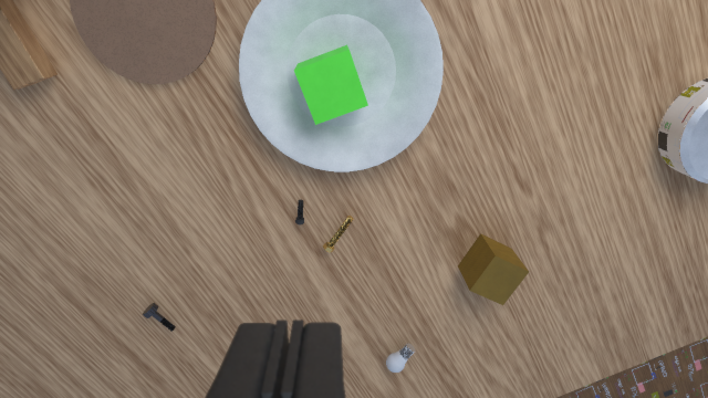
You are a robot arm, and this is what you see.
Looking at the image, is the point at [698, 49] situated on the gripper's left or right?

right

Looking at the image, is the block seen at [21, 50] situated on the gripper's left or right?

left

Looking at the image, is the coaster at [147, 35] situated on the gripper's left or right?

left

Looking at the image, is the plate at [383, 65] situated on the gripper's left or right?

right

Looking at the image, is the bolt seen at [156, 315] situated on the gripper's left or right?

left

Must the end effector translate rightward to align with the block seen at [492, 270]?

yes

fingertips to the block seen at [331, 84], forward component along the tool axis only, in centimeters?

approximately 25.7 cm

